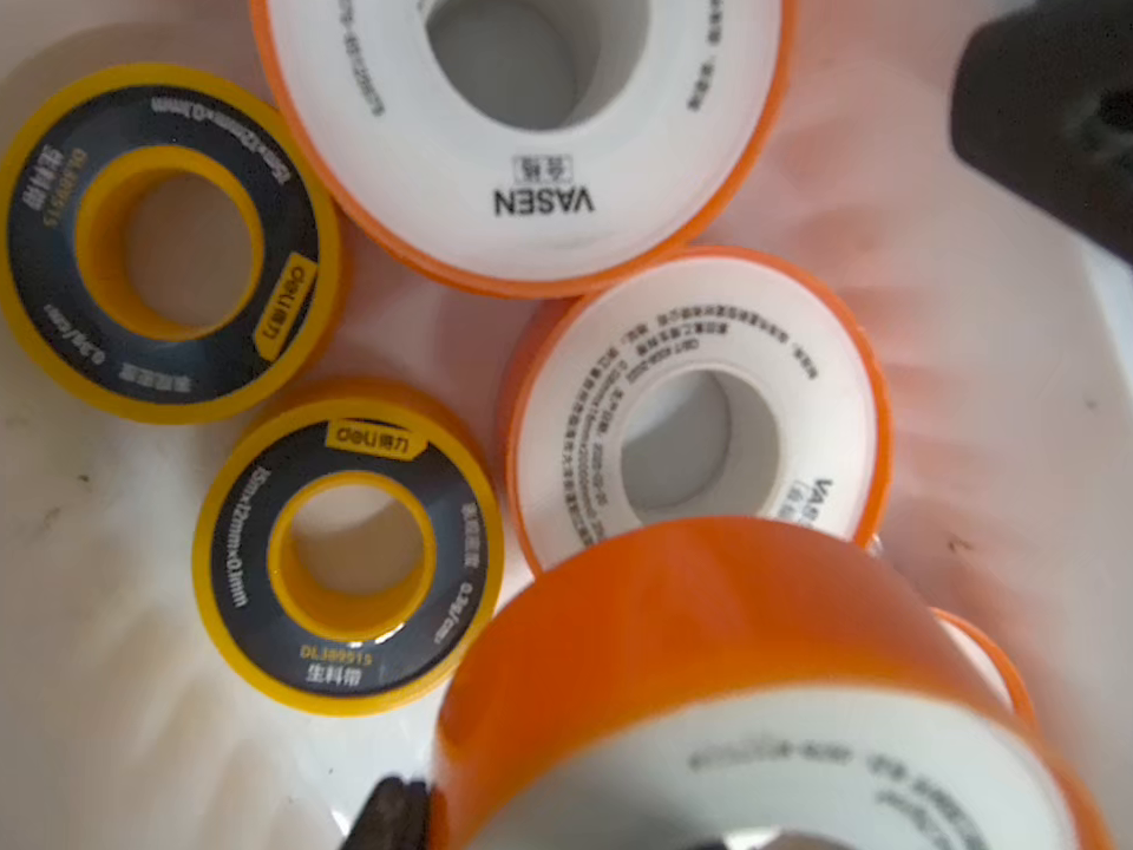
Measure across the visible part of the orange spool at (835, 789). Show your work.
True size ~ 6.4 cm
Edges: (434, 789), (1082, 789)
Size in pixels = 1082 - 434 = 648 px
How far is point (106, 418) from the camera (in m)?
0.142
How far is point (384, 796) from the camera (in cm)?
8.6
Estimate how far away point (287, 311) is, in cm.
12.9
